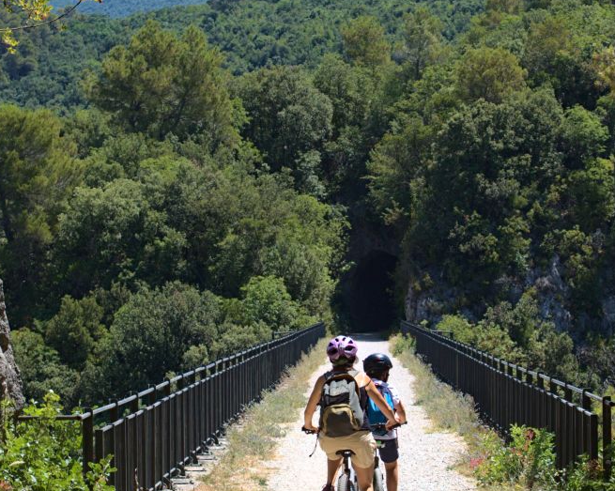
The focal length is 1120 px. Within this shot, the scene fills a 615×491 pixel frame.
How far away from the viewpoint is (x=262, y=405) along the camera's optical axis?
744 inches

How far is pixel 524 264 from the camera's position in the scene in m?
54.2

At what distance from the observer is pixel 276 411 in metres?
18.2

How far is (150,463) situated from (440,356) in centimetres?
1453

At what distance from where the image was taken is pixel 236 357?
17893 mm

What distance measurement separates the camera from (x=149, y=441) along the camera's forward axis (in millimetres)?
10296

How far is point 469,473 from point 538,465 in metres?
1.93

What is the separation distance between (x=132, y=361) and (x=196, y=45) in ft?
96.0

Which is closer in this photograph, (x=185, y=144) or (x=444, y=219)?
(x=444, y=219)

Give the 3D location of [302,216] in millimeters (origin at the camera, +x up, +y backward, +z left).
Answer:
(1671, -64559, 266)

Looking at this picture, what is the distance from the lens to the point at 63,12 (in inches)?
324

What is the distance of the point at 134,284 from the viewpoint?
55208 mm

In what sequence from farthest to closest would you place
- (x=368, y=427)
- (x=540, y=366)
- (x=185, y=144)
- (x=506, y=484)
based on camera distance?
1. (x=185, y=144)
2. (x=540, y=366)
3. (x=506, y=484)
4. (x=368, y=427)

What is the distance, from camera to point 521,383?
1315 centimetres

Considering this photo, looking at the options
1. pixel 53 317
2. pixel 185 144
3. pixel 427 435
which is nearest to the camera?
pixel 427 435

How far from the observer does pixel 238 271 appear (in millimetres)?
51473

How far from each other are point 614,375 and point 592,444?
138 feet

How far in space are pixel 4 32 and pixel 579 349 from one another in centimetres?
4835

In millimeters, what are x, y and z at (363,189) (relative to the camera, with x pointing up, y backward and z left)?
(3655, -72853, -3659)

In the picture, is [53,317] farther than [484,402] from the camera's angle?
Yes

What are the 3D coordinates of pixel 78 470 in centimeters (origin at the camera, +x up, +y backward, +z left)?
(-158, -792, 161)

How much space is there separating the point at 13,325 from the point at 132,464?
165ft

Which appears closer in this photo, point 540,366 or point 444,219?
point 540,366
